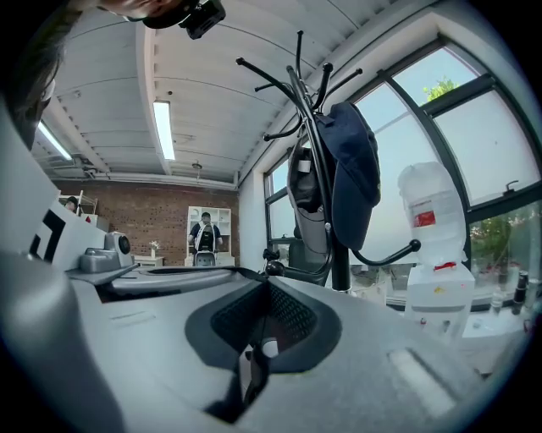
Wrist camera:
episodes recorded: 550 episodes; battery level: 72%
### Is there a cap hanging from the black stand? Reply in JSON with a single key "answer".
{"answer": "yes"}

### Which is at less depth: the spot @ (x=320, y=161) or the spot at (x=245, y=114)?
the spot @ (x=320, y=161)

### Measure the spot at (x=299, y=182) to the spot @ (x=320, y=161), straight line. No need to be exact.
approx. 0.1 meters

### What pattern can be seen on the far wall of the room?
The far wall has a reddish-brown brick pattern.

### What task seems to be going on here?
Possibly handling hats at a coat stand

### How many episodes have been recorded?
550 episodes

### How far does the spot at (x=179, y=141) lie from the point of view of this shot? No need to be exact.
approx. 1.9 meters

